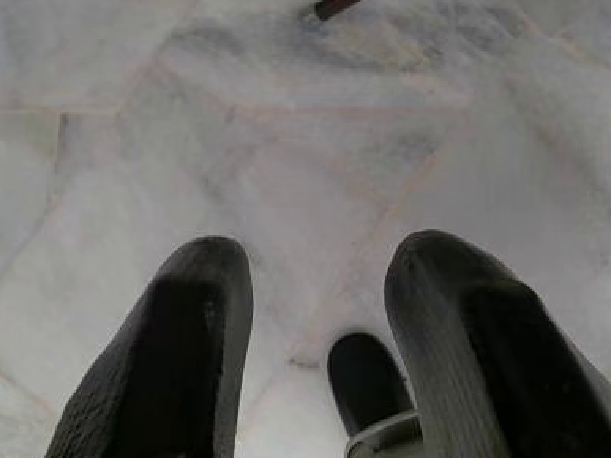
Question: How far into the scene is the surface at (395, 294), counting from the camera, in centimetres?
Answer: 10.1 centimetres

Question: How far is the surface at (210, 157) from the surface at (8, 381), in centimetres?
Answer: 34.1 centimetres

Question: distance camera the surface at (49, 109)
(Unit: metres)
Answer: 0.747 metres

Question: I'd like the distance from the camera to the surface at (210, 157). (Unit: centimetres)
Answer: 71.8 centimetres

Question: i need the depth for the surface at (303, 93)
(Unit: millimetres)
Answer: 716 millimetres

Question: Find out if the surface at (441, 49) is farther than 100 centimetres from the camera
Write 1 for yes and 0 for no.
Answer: 0

